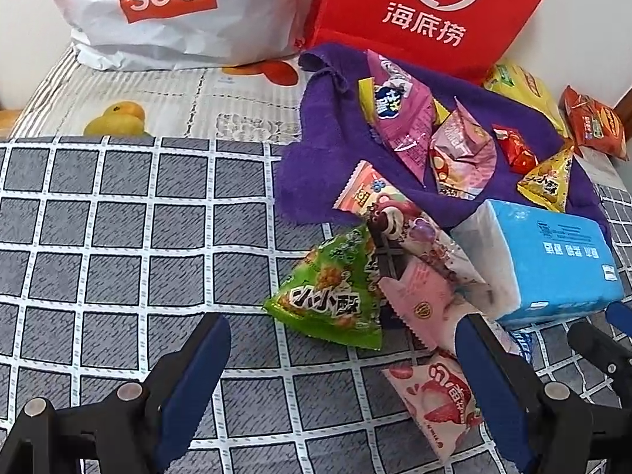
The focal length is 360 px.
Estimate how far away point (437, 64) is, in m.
0.390
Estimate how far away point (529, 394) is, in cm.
7.1
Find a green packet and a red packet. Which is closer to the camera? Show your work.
Green packet: at (331, 296), depth ≈ 20.2 cm
Red packet: at (403, 122), depth ≈ 29.1 cm
Comparison: 20.2 < 29.1
Answer: green packet
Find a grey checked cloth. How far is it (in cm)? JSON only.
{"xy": [93, 251], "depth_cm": 19.1}
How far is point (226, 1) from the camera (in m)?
0.261
